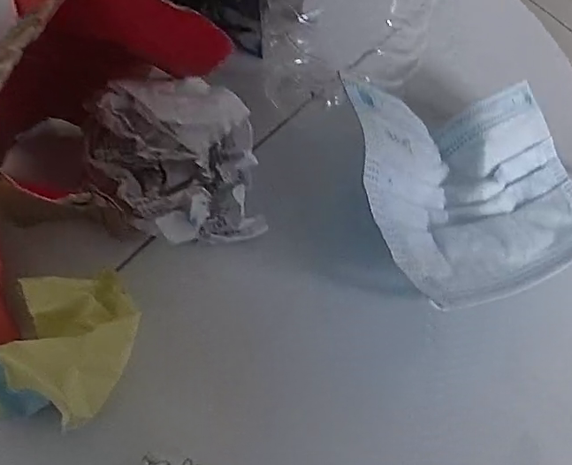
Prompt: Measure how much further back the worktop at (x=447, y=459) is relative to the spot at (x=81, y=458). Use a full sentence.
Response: Relative to the camera, the worktop at (x=447, y=459) is deeper than the spot at (x=81, y=458) by 3 cm.

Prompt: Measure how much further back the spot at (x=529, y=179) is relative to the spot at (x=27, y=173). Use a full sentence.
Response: Relative to the camera, the spot at (x=529, y=179) is deeper than the spot at (x=27, y=173) by 8 cm.

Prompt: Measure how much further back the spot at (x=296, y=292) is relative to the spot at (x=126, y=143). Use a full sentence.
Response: Relative to the camera, the spot at (x=296, y=292) is deeper than the spot at (x=126, y=143) by 3 cm.

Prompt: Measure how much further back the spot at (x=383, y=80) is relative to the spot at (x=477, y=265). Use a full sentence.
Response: Relative to the camera, the spot at (x=383, y=80) is deeper than the spot at (x=477, y=265) by 8 cm.

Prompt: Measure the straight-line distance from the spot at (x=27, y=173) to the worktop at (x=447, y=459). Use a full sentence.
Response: The spot at (x=27, y=173) and the worktop at (x=447, y=459) are 18 cm apart.

